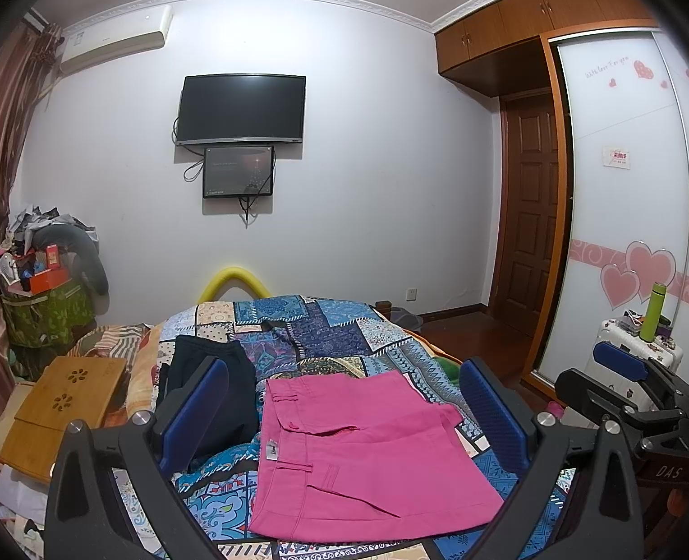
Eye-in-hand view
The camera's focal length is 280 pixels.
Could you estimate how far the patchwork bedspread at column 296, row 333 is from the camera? ~2.8 feet
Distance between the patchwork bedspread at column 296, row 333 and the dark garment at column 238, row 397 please ~1.2 feet
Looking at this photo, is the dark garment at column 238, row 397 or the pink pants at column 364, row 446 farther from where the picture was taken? The dark garment
